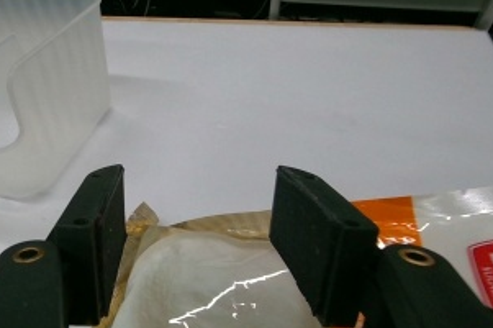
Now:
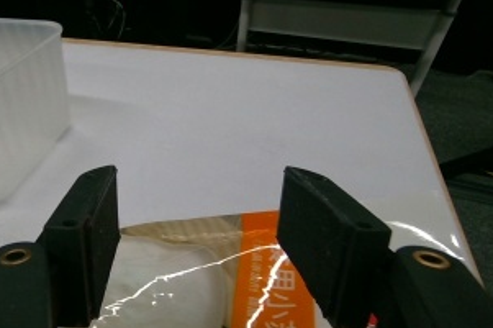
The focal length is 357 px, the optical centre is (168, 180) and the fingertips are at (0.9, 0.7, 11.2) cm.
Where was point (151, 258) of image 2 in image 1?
[223, 259]
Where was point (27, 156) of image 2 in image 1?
[67, 143]
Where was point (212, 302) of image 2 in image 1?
[304, 314]
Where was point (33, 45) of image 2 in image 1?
[69, 18]
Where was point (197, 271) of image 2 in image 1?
[282, 275]
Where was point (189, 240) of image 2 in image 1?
[261, 235]
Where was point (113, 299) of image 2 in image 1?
[183, 310]
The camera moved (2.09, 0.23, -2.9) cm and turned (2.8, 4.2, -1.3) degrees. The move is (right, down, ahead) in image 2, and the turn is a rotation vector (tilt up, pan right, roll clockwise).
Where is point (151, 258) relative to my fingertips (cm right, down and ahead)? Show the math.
Match in image 1: (223, 259)
Lens distortion: small
With the camera's turn undone = (223, 259) rotated by (-2.8, -4.2, 1.3) degrees = (195, 278)
Parallax in x = 195 - 151 = 44 px
Pixels from centre = 195 - 168 = 27 px
Depth = (focal length * move right - pixels from centre * move ahead) / parallax = (357 * 2.09 - 27 * (-2.9)) / 44 = (746.13 - (-78.3)) / 44 = 824.43 / 44 = 18.7 cm
Right of the camera = (x - centre x) * depth / focal length = (151 - 168) * 18.7 / 357 = -0.9 cm
Down from the camera = (y - centre y) * depth / focal length = (258 - 180) * 18.7 / 357 = 4.1 cm
From the fingertips = (right, down, depth) - fingertips = (-0.9, 4.1, 18.7) - (0.9, 0.7, 11.2) = (-1.8, 3.4, 7.5) cm
Would the fingertips close on that exact spot? no
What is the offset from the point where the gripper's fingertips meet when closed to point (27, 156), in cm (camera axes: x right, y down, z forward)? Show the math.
Match in image 1: (67, 143)
Lens distortion: small, but the shift is too small to rely on once the turn is undone
Depth ~ 28.0 cm
Right of the camera = (x - centre x) * depth / focal length = (27 - 168) * 28.0 / 357 = -11.1 cm
Down from the camera = (y - centre y) * depth / focal length = (156 - 180) * 28.0 / 357 = -1.9 cm
From the fingertips = (right, down, depth) - fingertips = (-11.1, -1.9, 28.0) - (0.9, 0.7, 11.2) = (-12.0, -2.6, 16.8) cm
Would the fingertips close on that exact spot? no
